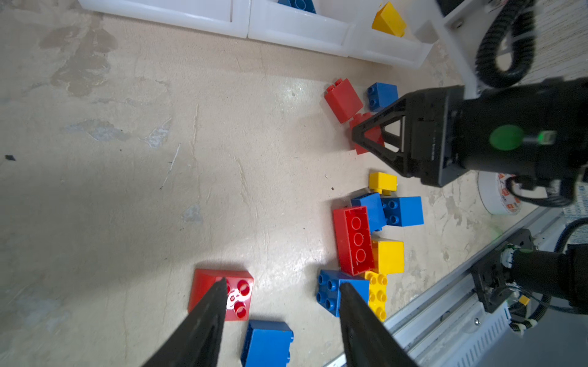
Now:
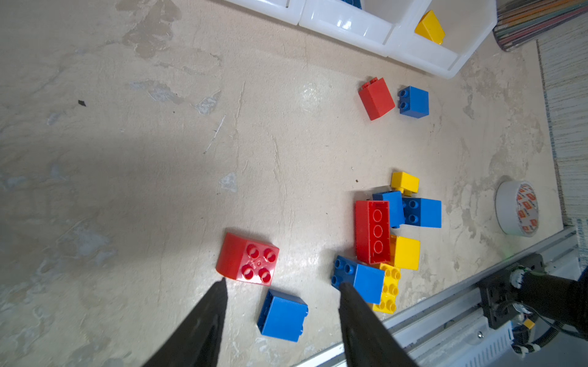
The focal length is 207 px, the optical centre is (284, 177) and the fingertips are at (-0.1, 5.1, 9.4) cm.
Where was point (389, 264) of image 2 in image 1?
[374, 271]
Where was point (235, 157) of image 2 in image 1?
[196, 186]
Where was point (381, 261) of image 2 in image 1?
[365, 269]
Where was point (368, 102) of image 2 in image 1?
[335, 106]
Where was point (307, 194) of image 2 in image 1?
[281, 211]
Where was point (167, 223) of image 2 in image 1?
[126, 271]
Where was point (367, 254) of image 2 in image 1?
[349, 265]
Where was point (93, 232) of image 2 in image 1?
[40, 297]
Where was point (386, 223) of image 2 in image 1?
[365, 229]
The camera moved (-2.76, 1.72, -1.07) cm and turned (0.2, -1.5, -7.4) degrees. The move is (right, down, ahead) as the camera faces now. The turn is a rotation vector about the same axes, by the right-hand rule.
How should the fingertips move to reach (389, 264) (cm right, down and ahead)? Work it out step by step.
Same point in image 1: (374, 271)
Lens distortion: small
Without the rotation = (374, 271) rotated by (-0.2, 1.5, 7.4) degrees = (368, 284)
Disparity in x = 368 - 389 = -21 px
Pixels from centre = 368 - 284 = 84 px
Depth = (focal length * move right - pixels from centre * move ahead) / disparity = (207 * (-2.76) - 84 * (-1.07)) / (-21) = (-571.32 - (-89.88)) / (-21) = -481.44 / (-21) = 22.9 cm
Right of the camera ~ 11.8 cm
Down from the camera ~ 9.0 cm
From the fingertips = (right, down, depth) - fingertips = (11.8, 9.0, 22.9) - (-0.1, 5.1, 9.4) = (11.9, 3.9, 13.5) cm
Would the fingertips close on that exact spot? no
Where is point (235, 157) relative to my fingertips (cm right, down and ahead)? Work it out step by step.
Same point in image 1: (196, 186)
Lens distortion: small
Without the rotation = (196, 186) rotated by (-0.2, 1.5, 7.4) degrees = (202, 176)
Disparity in x = 202 - 235 = -33 px
Pixels from centre = 202 - 284 = -82 px
Depth = (focal length * move right - pixels from centre * move ahead) / disparity = (207 * (-2.76) - (-82) * (-1.07)) / (-33) = (-571.32 - 87.74) / (-33) = -659.06 / (-33) = 20.0 cm
Right of the camera = (x - centre x) * depth / focal length = (235 - 284) * 20.0 / 207 = -4.7 cm
Down from the camera = (y - centre y) * depth / focal length = (157 - 177) * 20.0 / 207 = -1.9 cm
From the fingertips = (right, down, depth) - fingertips = (-4.7, -1.9, 20.0) - (-0.1, 5.1, 9.4) = (-4.6, -7.0, 10.6) cm
Would the fingertips close on that exact spot? no
